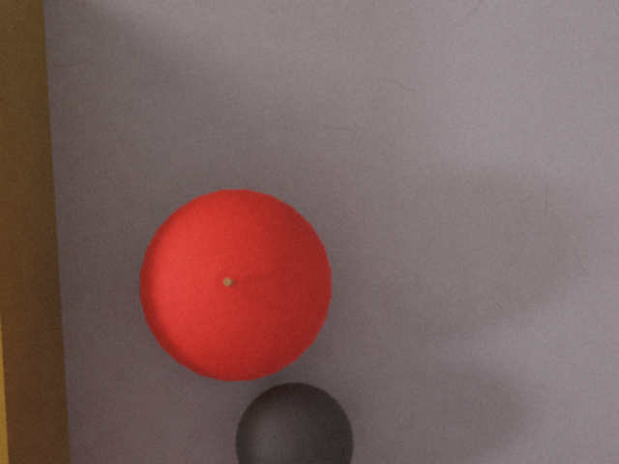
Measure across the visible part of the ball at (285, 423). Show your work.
Real span ≈ 4.0 cm
Edges: (238, 423), (350, 423)
Span in pixels = 350 − 238 = 112 px
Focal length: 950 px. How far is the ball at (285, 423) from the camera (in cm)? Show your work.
Depth = focal length × real span / span in pixels = 950 × 4.0 / 112 = 33.9 cm
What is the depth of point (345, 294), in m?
0.37
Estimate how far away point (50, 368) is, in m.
0.35
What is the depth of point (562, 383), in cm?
36.8
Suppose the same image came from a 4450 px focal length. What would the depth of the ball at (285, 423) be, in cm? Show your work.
Depth = focal length × real span / span in pixels = 4450 × 4.0 / 112 = 158.9 cm
